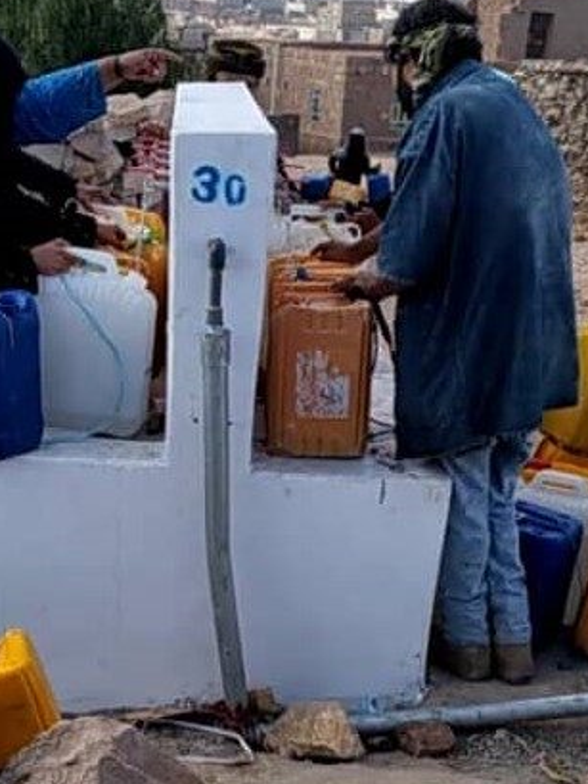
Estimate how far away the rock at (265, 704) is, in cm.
365.2
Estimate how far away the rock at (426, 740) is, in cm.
351.8
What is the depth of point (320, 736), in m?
3.438
